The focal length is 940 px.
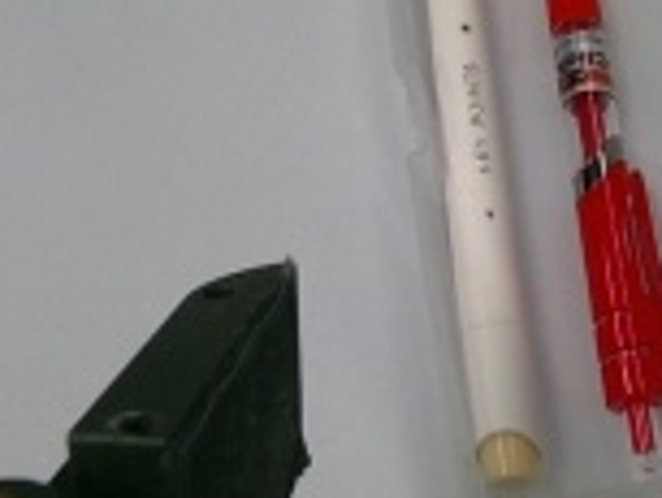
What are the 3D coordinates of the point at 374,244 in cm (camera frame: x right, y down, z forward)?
(1.0, -0.1, 20.3)

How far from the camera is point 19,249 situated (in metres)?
0.232

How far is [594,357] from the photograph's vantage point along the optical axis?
177mm

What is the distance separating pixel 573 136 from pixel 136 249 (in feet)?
0.332

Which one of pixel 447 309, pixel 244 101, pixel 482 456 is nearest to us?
pixel 482 456

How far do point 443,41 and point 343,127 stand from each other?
1.22 inches

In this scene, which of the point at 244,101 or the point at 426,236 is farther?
the point at 244,101

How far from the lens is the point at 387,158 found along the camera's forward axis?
0.696 ft

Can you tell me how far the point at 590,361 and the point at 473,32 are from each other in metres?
0.077

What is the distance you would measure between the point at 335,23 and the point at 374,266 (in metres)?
0.069

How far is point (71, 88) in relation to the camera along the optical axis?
0.822ft

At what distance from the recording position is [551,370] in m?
0.178

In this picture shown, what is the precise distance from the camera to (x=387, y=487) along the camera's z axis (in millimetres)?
178

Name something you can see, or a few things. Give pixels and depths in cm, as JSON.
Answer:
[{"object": "red pen", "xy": [603, 205], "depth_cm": 17.9}, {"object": "white pen", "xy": [473, 166], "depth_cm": 18.9}]

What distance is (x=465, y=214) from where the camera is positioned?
0.603 ft

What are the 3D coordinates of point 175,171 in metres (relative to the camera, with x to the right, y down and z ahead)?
(-0.035, -0.018, 0.228)

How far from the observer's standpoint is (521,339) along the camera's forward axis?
17.2 cm
